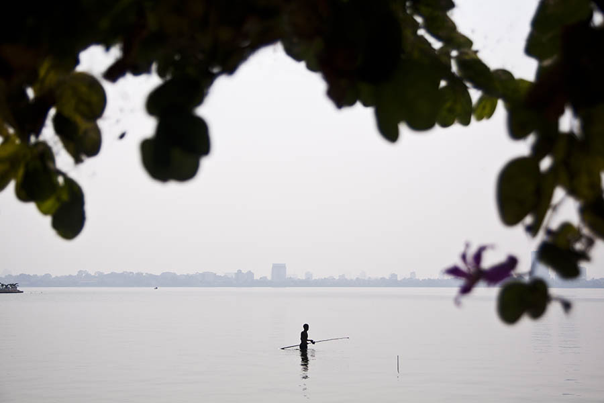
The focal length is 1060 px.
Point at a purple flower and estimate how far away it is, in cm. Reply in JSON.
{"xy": [478, 271], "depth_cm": 134.8}
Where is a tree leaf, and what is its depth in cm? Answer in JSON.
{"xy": [518, 189], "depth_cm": 132.9}
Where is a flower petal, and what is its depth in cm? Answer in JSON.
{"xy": [500, 271], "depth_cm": 133.6}
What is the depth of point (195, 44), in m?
1.434
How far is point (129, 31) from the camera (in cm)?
151.7
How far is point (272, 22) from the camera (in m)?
1.400
